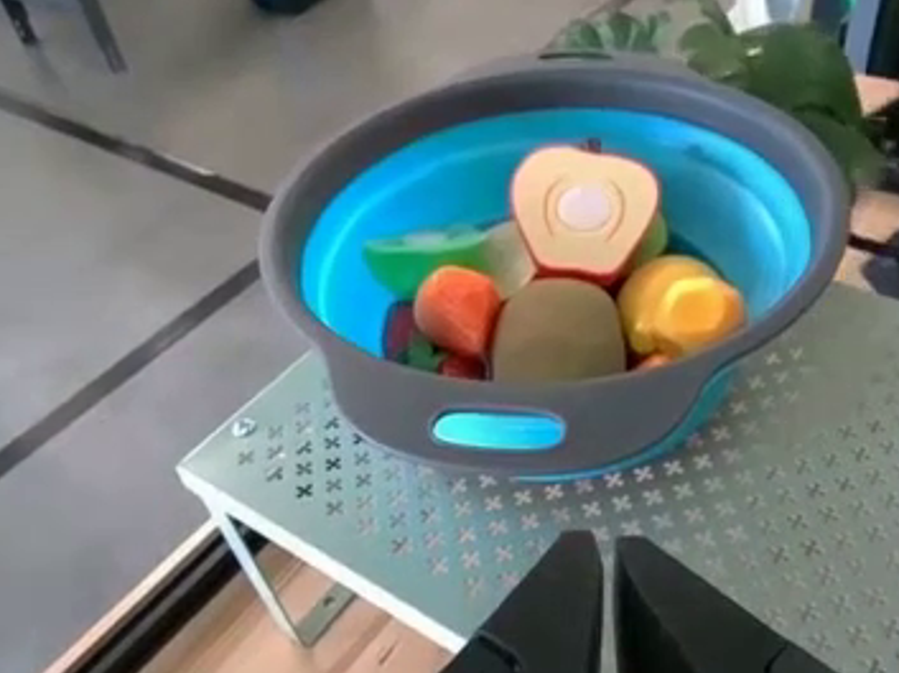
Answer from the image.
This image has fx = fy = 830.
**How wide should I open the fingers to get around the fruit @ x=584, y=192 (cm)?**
5.1 cm

